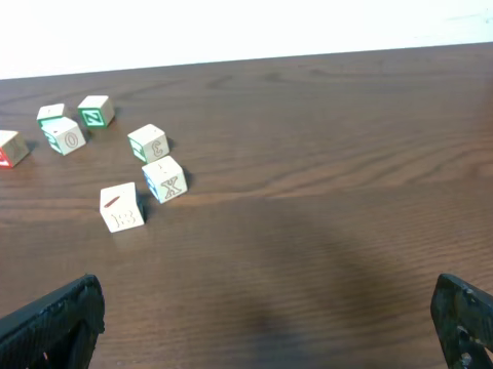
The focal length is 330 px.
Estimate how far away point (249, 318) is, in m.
0.240
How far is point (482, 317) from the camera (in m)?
0.074
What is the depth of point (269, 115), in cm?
44.2
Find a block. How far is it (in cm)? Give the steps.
Position in the image: (122, 209)
Opposite edges: (115, 185), (125, 228)
Size in the image = √((125 - 115)² + (228 - 185)²) = 44 px
Real size ≈ 4.0 cm
Depth = focal length × real size / size in the image = 330 × 4.0 / 44 = 30.0 cm
